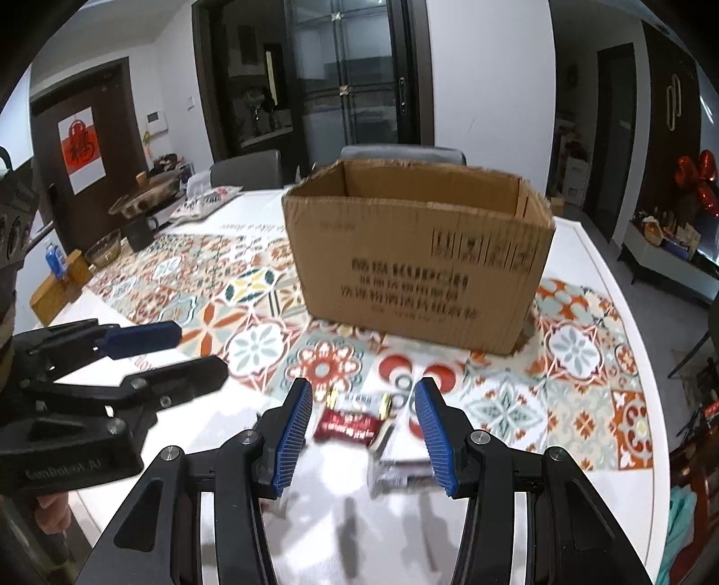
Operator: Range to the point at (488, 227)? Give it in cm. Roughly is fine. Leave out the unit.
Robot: 18
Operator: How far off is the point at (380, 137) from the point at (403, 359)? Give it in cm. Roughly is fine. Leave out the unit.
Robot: 148
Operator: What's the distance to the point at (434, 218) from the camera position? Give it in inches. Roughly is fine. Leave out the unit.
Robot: 8
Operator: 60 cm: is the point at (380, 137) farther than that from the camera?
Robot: yes
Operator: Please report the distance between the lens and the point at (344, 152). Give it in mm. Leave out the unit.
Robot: 712
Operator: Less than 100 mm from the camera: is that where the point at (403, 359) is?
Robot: no
